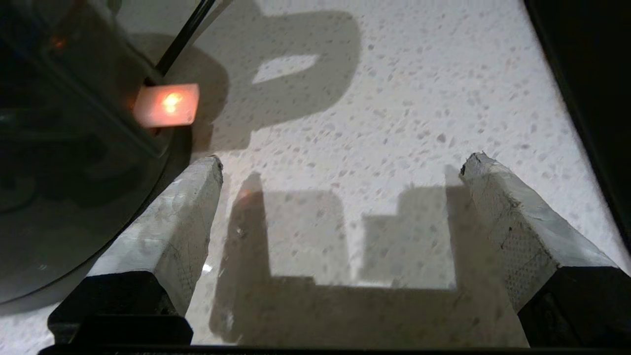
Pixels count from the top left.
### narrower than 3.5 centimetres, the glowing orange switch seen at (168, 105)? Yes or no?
Yes.

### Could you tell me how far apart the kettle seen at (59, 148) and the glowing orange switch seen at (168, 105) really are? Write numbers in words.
Four centimetres.

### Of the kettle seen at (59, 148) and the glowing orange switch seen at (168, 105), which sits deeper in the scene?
The glowing orange switch.

